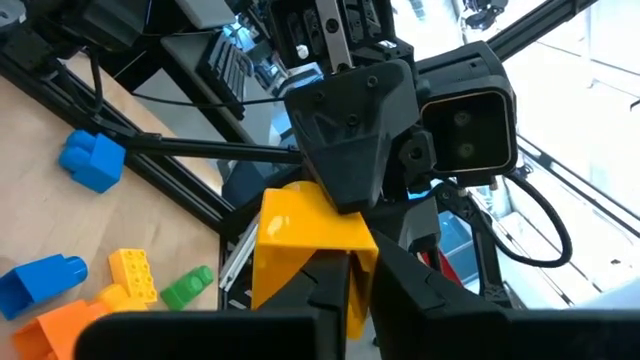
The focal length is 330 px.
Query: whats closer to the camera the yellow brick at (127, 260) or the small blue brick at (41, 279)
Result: The small blue brick is nearer.
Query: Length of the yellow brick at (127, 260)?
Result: Roughly 5.6 cm at its longest.
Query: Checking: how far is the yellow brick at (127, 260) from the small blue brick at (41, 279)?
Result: About 9.7 cm, straight-line.
